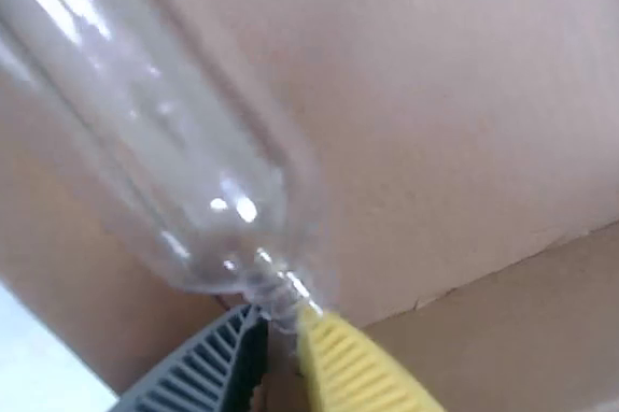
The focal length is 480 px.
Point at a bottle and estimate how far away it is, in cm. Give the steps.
Location: (206, 166)
Endpoints: (93, 175), (258, 87)
Apparent size = √((258 − 93)² + (175 − 87)²) = 187 px
True size ≈ 5.3 cm
Distance = focal length × true size / apparent size = 480 × 5.3 / 187 = 13.6 cm
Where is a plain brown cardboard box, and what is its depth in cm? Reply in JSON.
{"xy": [474, 111], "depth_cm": 13.0}
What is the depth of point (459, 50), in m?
0.124
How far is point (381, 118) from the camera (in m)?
0.130
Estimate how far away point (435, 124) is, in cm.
13.1
